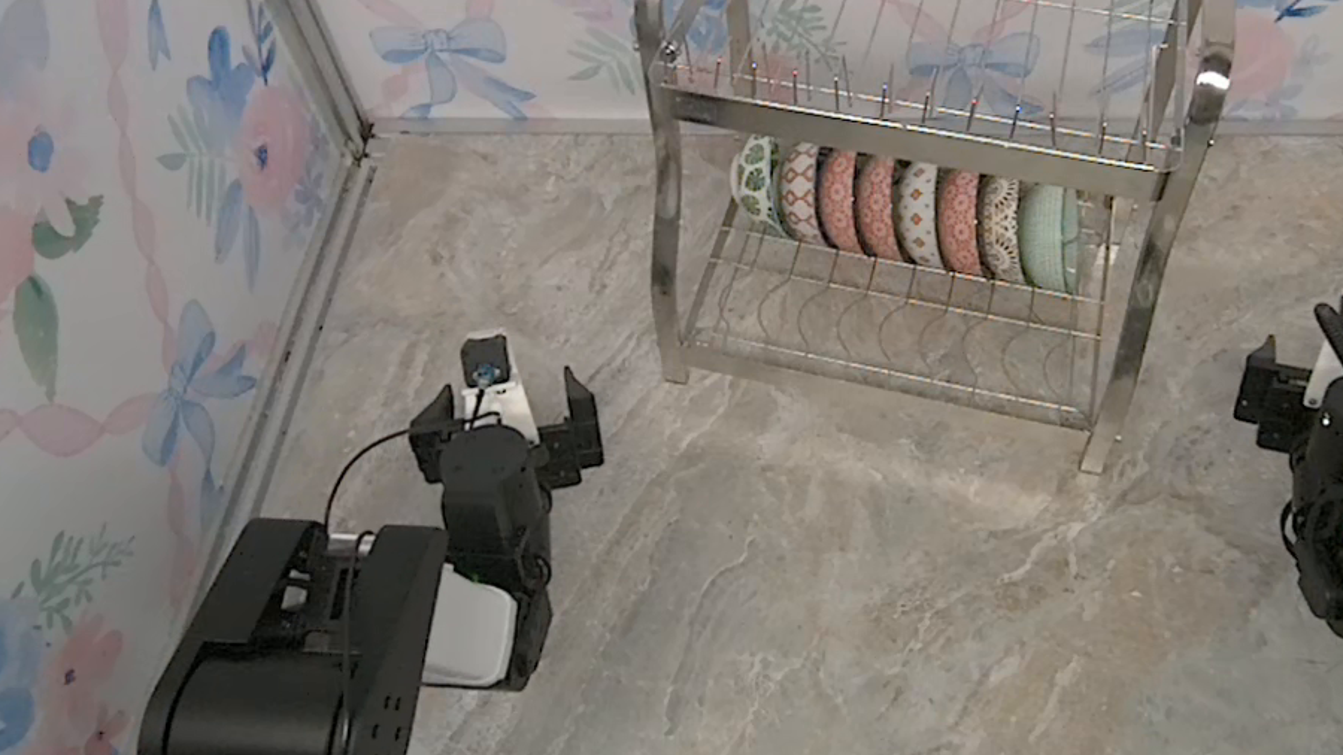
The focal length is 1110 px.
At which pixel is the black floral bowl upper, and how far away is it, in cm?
(957, 206), 100.1 cm
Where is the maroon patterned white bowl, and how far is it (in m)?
(1000, 194), 1.007 m
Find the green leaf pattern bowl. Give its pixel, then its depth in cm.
(755, 178), 102.6 cm
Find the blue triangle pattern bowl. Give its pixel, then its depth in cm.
(802, 205), 102.6 cm
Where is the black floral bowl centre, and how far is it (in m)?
(836, 181), 1.021 m
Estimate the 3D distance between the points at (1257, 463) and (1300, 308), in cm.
19.1
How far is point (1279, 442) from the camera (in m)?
0.88
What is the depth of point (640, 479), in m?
0.96
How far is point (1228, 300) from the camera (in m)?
1.09
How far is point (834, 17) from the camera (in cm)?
114.2
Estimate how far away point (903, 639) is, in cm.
88.1
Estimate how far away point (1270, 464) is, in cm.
97.4
